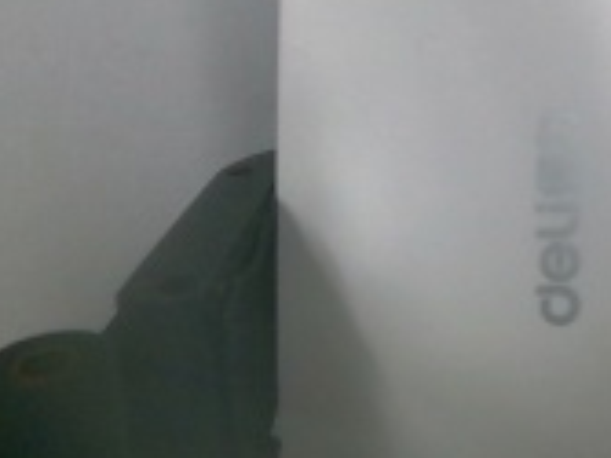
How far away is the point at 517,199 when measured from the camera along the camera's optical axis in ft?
0.266

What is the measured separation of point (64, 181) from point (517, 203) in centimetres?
9.2

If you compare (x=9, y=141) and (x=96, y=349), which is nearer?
(x=96, y=349)

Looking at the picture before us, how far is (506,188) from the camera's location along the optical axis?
8.1 centimetres

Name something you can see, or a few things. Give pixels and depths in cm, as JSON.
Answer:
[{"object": "mouse", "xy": [539, 82], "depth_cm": 8.0}]

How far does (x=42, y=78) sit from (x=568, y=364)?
11.1 cm

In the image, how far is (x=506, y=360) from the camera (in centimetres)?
8.2

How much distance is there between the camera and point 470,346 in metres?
0.083

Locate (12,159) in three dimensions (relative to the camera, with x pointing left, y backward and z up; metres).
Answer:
(0.049, -0.149, 0.013)

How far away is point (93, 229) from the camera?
0.146 m

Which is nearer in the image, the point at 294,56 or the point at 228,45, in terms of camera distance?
the point at 294,56

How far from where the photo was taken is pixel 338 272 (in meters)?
0.086

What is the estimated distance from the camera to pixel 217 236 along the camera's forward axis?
82mm

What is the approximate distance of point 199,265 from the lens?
0.077m

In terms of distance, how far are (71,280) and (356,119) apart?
0.076m

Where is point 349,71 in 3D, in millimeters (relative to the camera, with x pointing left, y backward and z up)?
(-5, -84, 17)

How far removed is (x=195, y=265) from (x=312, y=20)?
0.094 feet
